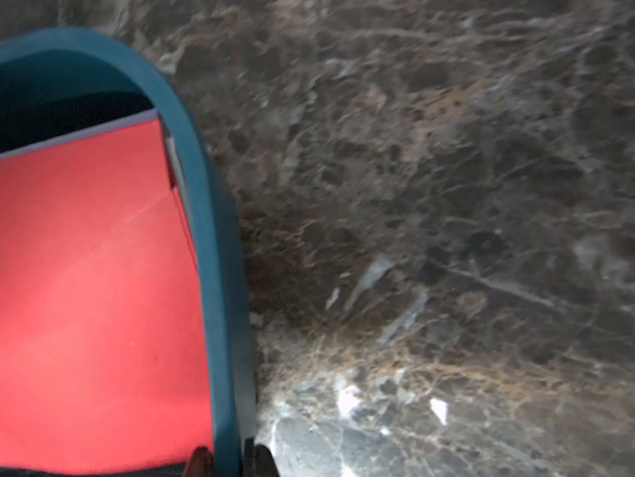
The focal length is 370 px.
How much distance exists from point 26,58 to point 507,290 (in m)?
0.16

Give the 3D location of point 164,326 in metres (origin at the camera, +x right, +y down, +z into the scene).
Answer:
(-0.045, 0.024, 0.104)

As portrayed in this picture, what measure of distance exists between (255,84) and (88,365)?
11.6 cm

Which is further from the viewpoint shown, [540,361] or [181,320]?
[540,361]

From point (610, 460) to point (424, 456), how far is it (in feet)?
0.17

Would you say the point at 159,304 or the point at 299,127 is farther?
the point at 299,127

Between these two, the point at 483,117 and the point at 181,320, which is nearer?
the point at 181,320

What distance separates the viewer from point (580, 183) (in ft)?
0.47

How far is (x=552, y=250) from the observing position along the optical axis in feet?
0.47

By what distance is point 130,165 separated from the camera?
91 millimetres

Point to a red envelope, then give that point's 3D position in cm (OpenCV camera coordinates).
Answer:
(44,278), at (-8.3, 1.1, 9.8)

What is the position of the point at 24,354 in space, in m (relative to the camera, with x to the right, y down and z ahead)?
(-0.098, 0.037, 0.106)

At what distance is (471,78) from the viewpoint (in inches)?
5.74

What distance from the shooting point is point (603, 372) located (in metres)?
0.14

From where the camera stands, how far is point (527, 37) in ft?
0.48

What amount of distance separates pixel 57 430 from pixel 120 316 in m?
0.06

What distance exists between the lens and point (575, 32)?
14.4 centimetres

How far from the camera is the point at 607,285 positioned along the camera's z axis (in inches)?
5.59
